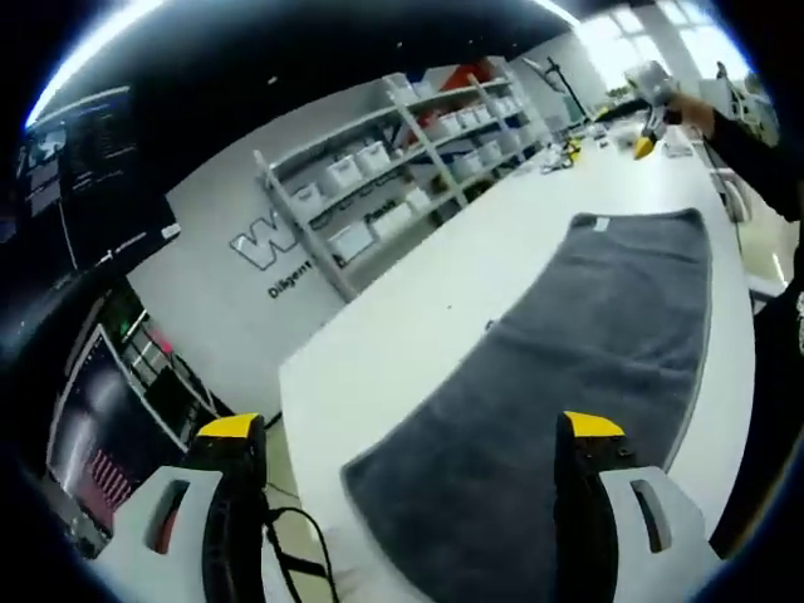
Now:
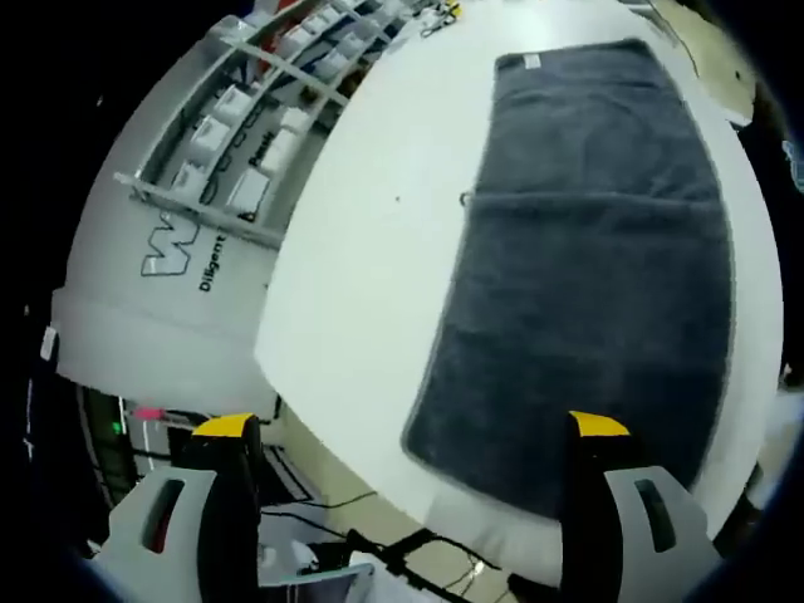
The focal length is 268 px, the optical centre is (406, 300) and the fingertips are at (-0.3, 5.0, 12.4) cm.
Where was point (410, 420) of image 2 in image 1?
[359, 458]
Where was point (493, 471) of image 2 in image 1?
[392, 523]
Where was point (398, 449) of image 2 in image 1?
[338, 472]
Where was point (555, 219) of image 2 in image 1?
[544, 359]
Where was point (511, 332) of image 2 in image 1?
[465, 429]
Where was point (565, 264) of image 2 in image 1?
[533, 394]
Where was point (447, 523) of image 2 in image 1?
[336, 548]
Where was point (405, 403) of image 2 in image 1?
[363, 445]
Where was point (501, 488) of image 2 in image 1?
[389, 540]
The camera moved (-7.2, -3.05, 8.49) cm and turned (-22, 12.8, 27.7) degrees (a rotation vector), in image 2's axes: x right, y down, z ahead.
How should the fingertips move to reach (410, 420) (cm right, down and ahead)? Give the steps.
In image 1: (359, 458)
Lens distortion: too large to triangulate
Estimated depth ≈ 32.4 cm
Right of the camera ≈ 0.5 cm
Down from the camera ≈ 15.6 cm
From the fingertips = (right, down, depth) - fingertips = (0.5, 15.6, 32.4) - (-0.3, 5.0, 12.4) = (0.8, 10.6, 20.0) cm
Would the fingertips close on that exact spot? no
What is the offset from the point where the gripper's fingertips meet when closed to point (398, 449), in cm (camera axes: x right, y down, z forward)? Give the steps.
In image 1: (338, 472)
Lens distortion: too large to triangulate
Estimated depth ≈ 32.3 cm
Right of the camera ≈ -1.1 cm
Down from the camera ≈ 20.1 cm
From the fingertips = (right, down, depth) - fingertips = (-1.1, 20.1, 32.3) - (-0.3, 5.0, 12.4) = (-0.8, 15.1, 19.9) cm
Would the fingertips close on that exact spot? no
